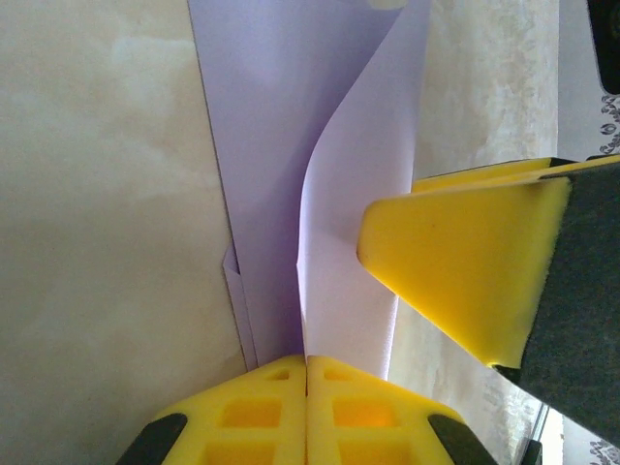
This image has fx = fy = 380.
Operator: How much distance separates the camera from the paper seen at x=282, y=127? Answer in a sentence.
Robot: The paper seen at x=282, y=127 has a depth from the camera of 95 mm.
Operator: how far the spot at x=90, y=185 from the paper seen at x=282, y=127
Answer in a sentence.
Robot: The 3D distance between the spot at x=90, y=185 and the paper seen at x=282, y=127 comes to 48 mm.
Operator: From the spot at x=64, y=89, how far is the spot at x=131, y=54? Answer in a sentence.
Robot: In the real scene, the spot at x=64, y=89 and the spot at x=131, y=54 are separated by 14 mm, point to point.
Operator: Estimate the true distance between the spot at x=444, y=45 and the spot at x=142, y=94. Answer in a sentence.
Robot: The spot at x=142, y=94 lies at a distance from the spot at x=444, y=45 of about 153 mm.
